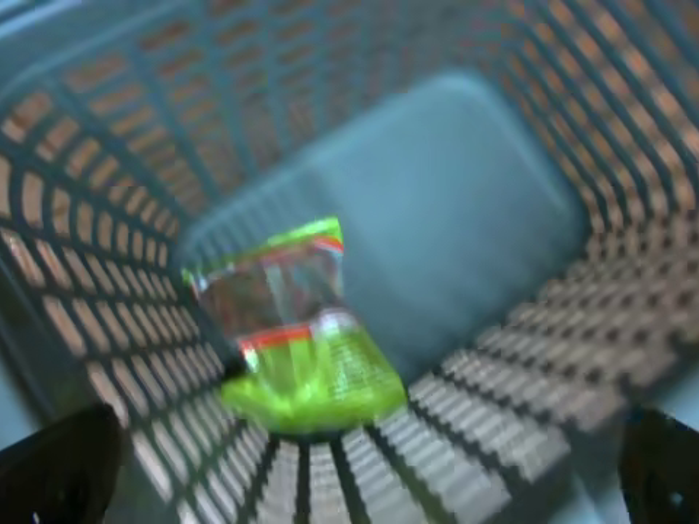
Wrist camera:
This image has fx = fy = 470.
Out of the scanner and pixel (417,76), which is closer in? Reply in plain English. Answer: The camera can't see the scanner from here.
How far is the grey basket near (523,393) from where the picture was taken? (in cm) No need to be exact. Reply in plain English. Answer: The grey basket near (523,393) sits about 27 centimeters away.
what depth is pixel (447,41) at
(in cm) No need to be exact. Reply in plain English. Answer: About 40 centimeters from the camera.
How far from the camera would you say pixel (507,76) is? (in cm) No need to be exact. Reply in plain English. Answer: Looks like 44 centimeters.
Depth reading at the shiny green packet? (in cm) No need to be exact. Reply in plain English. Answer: 35 centimeters from the camera.
